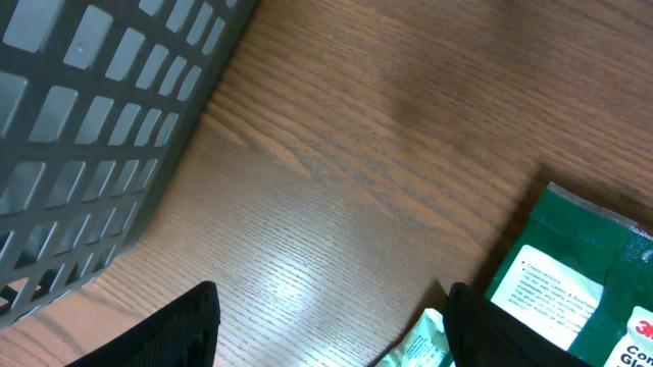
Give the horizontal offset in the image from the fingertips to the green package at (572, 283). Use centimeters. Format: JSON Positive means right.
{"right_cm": 15.5}

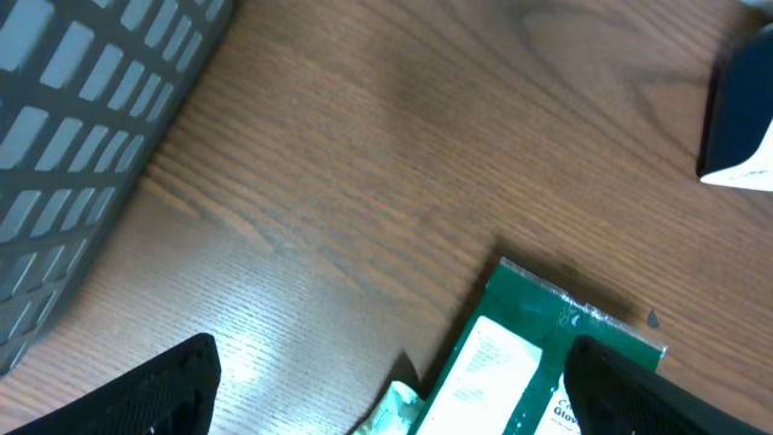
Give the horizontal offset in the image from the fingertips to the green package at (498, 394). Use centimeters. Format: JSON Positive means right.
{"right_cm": 7.7}

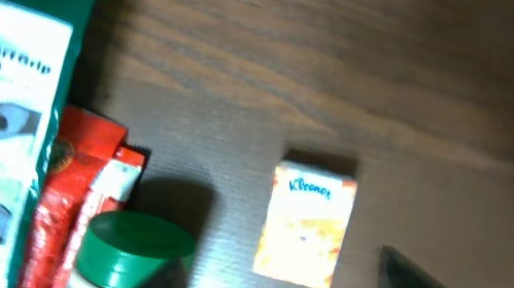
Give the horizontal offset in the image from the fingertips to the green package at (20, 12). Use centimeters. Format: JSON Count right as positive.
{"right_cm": -14.0}

